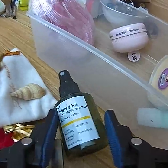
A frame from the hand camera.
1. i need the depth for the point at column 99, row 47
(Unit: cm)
24.5 centimeters.
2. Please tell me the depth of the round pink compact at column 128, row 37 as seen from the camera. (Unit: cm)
18.8 centimeters.
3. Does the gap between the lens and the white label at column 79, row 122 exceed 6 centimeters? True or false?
True.
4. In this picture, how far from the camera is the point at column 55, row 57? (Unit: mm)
172 millimeters.
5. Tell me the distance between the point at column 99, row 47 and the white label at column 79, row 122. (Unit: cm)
16.8 centimeters.
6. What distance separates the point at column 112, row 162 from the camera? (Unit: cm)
13.0 centimeters.
